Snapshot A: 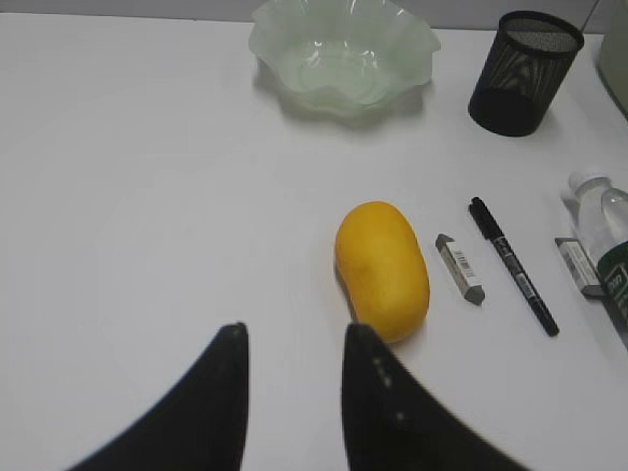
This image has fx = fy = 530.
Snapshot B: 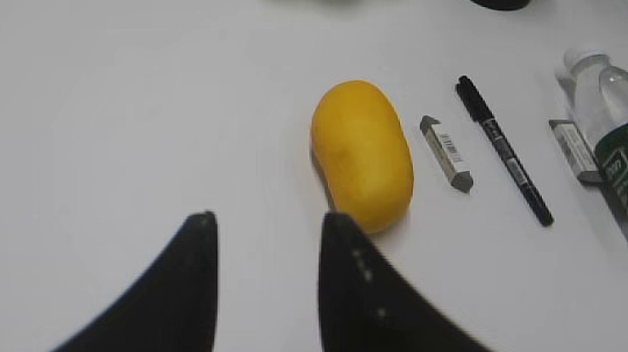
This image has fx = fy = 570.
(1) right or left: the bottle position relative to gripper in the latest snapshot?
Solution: Right
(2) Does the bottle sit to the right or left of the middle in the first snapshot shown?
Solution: Right
